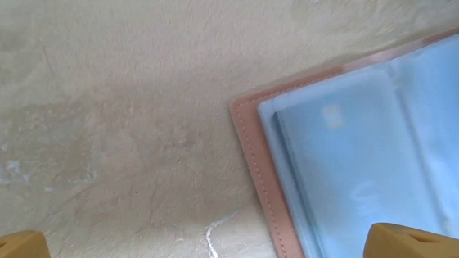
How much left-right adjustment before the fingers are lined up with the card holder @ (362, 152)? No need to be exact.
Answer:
75 millimetres right
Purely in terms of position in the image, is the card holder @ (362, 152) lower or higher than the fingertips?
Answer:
higher
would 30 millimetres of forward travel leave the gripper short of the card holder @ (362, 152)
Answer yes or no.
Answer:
yes
